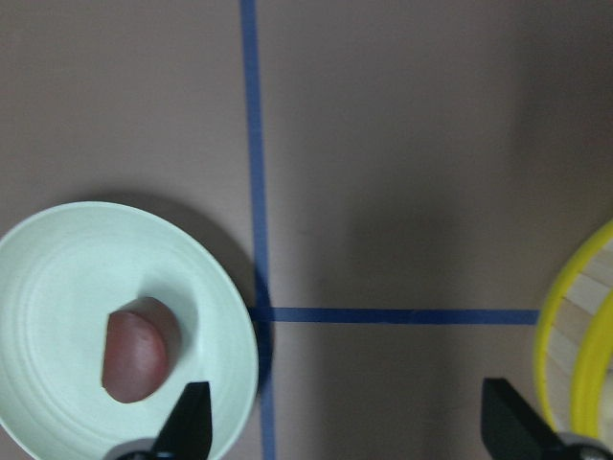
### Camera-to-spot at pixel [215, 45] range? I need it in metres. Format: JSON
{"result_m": 0.281}

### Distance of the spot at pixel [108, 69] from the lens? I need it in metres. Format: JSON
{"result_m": 0.290}

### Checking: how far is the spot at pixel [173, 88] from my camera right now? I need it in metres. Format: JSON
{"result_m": 0.288}

